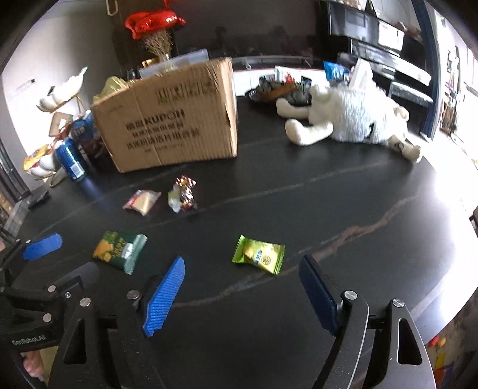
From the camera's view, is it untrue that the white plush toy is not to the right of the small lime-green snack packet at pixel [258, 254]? Yes.
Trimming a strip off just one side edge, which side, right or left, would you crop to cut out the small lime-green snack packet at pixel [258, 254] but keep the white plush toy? Left.
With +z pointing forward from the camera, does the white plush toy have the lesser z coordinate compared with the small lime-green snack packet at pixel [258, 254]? No.
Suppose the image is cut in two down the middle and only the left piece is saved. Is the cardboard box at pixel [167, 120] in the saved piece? Yes.
